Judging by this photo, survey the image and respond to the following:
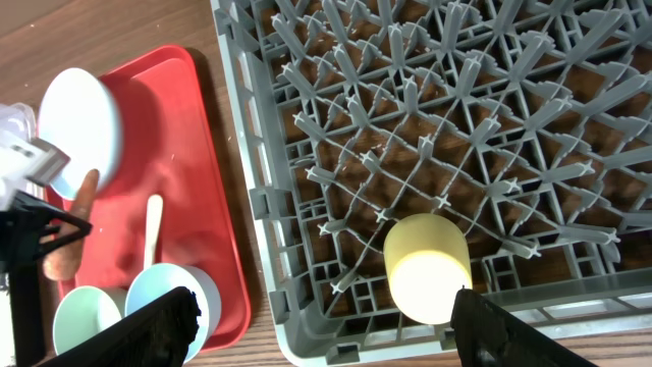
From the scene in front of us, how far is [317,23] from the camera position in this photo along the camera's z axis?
0.382m

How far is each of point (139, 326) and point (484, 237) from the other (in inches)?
13.20

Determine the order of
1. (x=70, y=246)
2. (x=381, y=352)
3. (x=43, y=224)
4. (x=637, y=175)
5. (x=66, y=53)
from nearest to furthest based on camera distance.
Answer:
(x=381, y=352), (x=637, y=175), (x=43, y=224), (x=70, y=246), (x=66, y=53)

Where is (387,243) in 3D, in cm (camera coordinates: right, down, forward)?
(5.8, 5.3, 29.2)

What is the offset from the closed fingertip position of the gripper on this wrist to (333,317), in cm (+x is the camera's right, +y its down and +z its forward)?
(1.2, 11.3, 26.8)

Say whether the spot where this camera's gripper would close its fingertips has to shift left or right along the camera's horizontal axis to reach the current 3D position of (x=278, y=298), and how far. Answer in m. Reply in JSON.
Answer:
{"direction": "left", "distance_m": 0.040}

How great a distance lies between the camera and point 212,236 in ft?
1.405

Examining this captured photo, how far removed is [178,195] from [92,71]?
0.850ft

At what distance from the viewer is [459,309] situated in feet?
0.296

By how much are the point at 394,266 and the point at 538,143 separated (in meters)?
0.199

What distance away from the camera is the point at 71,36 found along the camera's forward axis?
528mm

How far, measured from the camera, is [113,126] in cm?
46.3

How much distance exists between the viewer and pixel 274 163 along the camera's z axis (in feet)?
1.174

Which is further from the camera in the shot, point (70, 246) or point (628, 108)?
point (70, 246)

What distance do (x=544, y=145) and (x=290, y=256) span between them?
10.92 inches

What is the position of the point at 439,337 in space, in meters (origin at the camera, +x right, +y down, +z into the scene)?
(0.094, 0.124, 0.262)

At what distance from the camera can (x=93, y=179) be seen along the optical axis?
0.431m

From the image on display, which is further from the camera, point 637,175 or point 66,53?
point 66,53

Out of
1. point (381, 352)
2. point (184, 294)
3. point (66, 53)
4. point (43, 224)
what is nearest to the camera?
point (184, 294)

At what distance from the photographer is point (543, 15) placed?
0.324 meters

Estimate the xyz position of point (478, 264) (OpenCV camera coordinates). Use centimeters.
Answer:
(15.7, 8.2, 33.2)

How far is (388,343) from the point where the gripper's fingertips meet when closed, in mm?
210

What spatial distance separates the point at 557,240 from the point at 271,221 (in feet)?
0.894

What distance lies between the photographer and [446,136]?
356mm

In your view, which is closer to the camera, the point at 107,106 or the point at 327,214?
the point at 327,214

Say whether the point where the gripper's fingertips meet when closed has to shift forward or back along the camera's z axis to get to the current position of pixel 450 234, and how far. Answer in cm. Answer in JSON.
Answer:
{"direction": "forward", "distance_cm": 15.8}

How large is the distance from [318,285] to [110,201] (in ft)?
1.098
